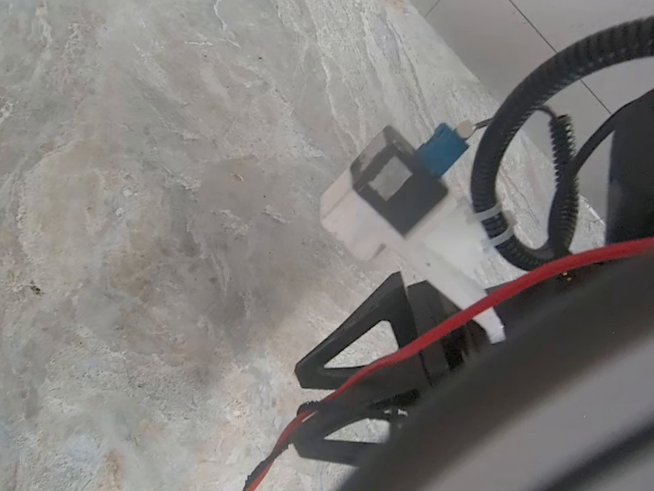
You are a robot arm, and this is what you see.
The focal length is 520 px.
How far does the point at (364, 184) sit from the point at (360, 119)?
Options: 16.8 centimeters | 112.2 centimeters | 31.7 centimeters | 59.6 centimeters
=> 31.7 centimeters
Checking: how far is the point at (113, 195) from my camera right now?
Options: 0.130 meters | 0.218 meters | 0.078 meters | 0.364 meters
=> 0.364 meters
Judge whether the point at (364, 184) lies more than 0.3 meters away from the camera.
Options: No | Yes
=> No
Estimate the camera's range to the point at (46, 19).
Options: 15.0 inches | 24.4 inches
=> 15.0 inches
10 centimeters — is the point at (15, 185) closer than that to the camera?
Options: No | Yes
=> No
